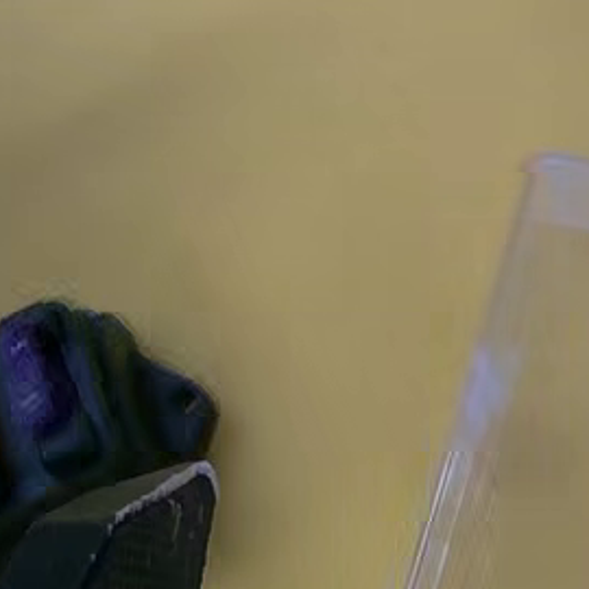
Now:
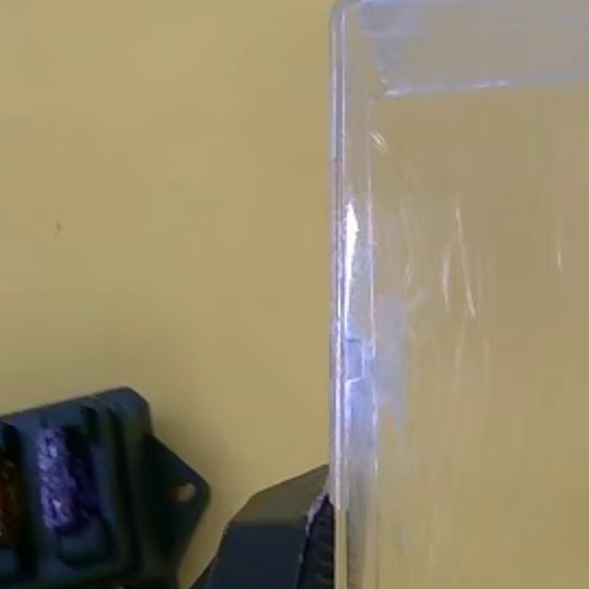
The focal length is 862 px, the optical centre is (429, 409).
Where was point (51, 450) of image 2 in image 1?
moved
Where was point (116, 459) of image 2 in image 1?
moved
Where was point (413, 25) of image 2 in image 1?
moved
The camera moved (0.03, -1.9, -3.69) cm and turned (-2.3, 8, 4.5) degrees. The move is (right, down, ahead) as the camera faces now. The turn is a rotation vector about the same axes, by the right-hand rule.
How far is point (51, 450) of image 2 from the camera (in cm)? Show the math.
In image 1: it moved, so can't triangulate
Depth ≈ 14.4 cm
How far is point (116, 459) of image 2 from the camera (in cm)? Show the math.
In image 1: it moved, so can't triangulate
Depth ≈ 14.6 cm
